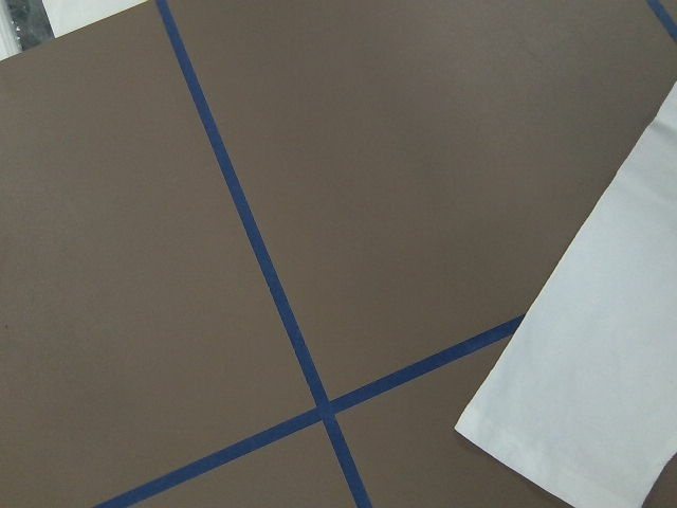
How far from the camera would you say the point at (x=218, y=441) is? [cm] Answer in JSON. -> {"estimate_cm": 36.1}
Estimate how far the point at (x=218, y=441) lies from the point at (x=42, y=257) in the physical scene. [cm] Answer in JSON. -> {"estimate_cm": 20.7}
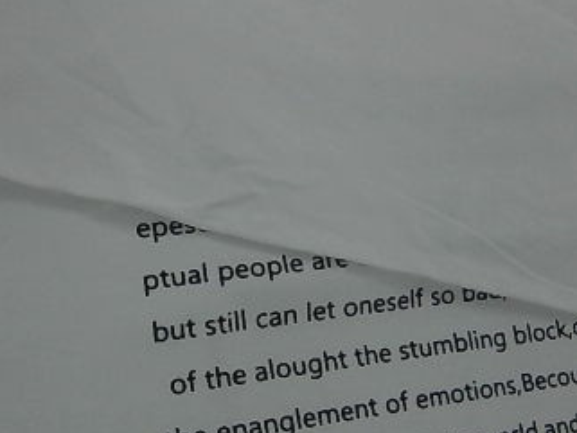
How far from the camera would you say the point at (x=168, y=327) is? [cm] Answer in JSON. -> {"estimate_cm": 34.0}
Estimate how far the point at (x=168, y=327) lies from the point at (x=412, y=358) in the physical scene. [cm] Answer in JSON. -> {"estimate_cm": 11.2}
